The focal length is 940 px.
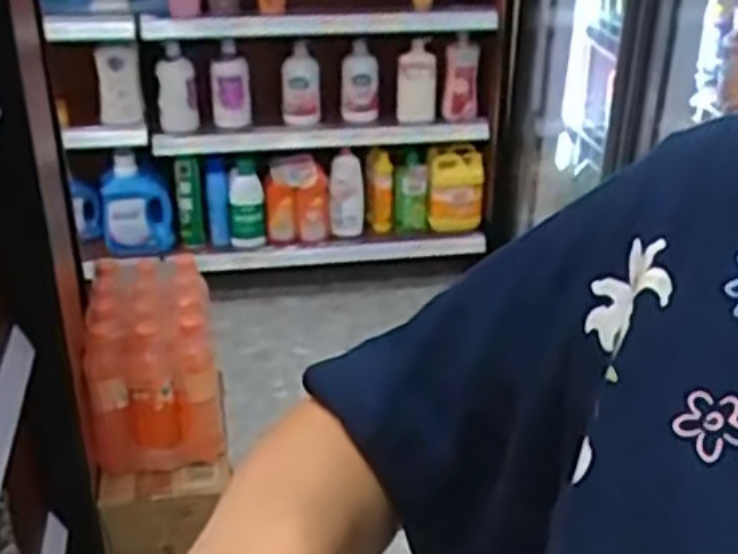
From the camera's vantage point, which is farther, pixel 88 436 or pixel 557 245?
pixel 88 436

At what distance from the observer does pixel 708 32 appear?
1.816 meters

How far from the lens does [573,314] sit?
27.5 cm

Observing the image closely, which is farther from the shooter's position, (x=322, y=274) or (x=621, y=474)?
(x=322, y=274)

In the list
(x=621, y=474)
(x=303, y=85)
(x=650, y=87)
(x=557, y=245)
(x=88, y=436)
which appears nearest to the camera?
(x=621, y=474)

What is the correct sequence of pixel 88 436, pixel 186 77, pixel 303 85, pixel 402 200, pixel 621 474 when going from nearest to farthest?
pixel 621 474 → pixel 88 436 → pixel 186 77 → pixel 303 85 → pixel 402 200

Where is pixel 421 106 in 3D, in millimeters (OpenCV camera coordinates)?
(151, -487, 2677)

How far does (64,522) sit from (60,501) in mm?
33

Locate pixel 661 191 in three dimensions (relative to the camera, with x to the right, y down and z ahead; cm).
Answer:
(8.0, -2.3, 25.6)

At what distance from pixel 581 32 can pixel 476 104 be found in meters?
0.399

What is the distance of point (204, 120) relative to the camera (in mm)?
2503

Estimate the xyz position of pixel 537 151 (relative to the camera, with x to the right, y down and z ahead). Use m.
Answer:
(0.493, -0.368, 2.746)

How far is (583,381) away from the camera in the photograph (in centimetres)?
26.7

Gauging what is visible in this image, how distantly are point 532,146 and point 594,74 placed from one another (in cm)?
26.9

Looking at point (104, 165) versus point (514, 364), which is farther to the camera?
point (104, 165)

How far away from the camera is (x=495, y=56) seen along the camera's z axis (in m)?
2.651

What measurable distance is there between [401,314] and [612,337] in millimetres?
2700

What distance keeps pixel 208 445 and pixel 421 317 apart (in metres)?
1.189

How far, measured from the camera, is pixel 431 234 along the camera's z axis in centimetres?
297.3

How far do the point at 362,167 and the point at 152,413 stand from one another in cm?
150.3

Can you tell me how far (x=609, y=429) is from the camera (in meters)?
0.237

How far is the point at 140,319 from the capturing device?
4.455 ft

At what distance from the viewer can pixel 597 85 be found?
2.609 metres
